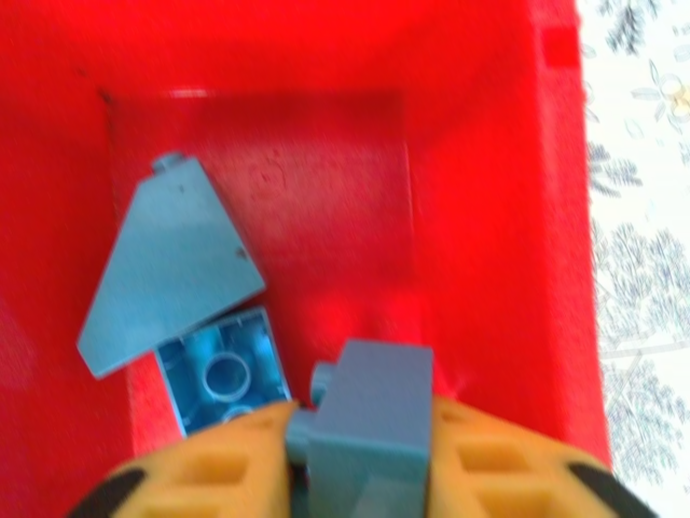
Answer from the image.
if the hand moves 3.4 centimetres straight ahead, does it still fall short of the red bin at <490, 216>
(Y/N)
N
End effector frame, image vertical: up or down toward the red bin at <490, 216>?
up
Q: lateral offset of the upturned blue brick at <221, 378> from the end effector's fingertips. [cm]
4 to the left
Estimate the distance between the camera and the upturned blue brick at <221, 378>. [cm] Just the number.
12
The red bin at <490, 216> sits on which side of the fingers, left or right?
right
